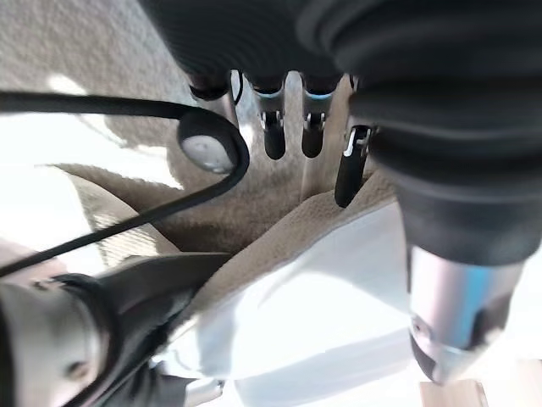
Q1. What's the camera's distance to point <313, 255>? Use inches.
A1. Around 6.3 inches

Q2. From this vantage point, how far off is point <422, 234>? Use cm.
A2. Around 7.4 centimeters

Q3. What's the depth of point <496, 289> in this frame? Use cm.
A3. Around 7.3 centimeters

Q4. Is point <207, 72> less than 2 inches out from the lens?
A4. No

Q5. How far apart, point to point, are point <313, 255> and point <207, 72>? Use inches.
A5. Around 4.5 inches

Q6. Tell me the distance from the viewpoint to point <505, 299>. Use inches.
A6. Around 3.0 inches

